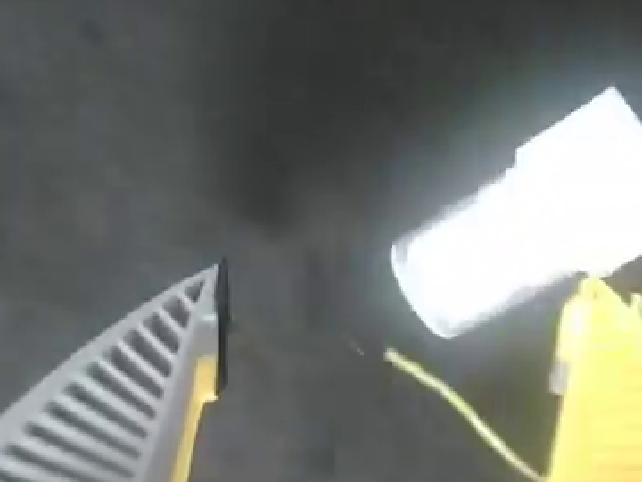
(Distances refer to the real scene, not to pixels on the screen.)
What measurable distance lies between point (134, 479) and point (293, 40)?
8.1 cm

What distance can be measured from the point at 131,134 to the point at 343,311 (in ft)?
0.177

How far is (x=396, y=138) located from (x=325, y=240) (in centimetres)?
2.4

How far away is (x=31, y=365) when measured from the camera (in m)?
0.180

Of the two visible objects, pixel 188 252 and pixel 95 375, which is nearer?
pixel 95 375

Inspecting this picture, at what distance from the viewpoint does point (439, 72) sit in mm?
138

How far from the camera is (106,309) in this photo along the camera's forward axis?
171mm

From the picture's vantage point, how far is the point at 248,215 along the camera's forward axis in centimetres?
15.5

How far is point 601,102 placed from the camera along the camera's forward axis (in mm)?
133

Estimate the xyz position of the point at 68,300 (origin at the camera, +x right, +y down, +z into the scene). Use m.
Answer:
(-0.053, 0.013, 0.173)

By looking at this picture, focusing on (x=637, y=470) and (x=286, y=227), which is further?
(x=286, y=227)

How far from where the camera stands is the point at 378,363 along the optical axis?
15.7 cm

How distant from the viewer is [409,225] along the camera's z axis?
14.8 cm

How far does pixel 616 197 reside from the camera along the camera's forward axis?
0.135 metres

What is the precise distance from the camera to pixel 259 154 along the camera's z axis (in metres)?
0.151

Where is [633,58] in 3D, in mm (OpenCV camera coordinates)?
(51, -30, 130)

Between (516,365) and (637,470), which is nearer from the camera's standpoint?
(637,470)

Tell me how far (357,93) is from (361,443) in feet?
0.229

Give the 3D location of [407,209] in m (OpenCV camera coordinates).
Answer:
(0.016, -0.006, 0.147)

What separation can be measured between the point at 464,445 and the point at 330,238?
0.048m
